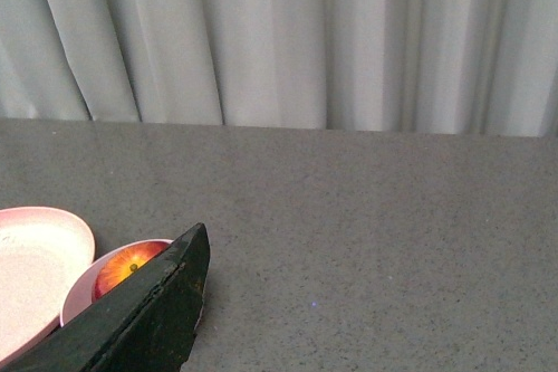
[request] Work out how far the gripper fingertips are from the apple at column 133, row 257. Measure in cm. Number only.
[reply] 36.4
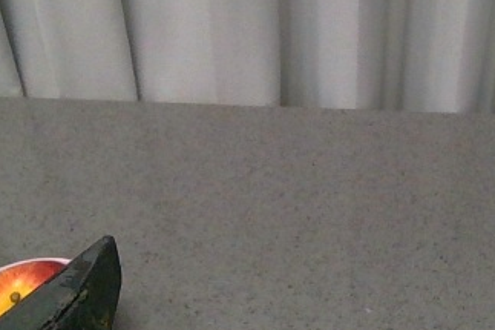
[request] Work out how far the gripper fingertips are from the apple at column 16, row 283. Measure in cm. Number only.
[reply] 36.5
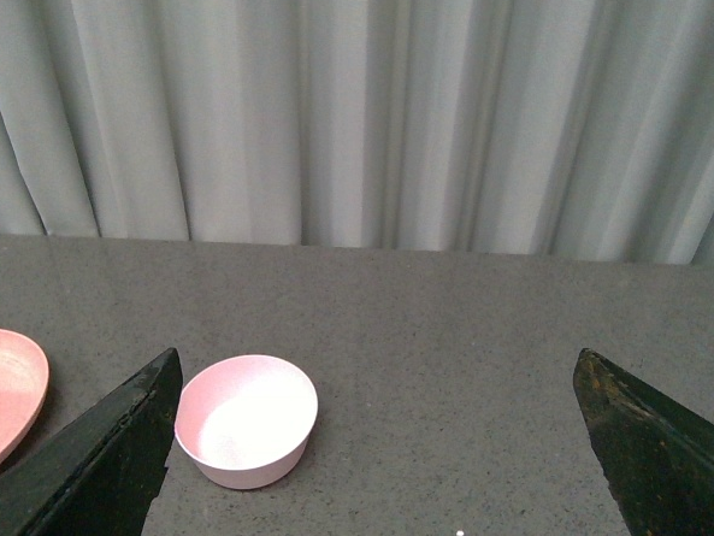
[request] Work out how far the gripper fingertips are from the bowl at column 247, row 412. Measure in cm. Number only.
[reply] 38.6
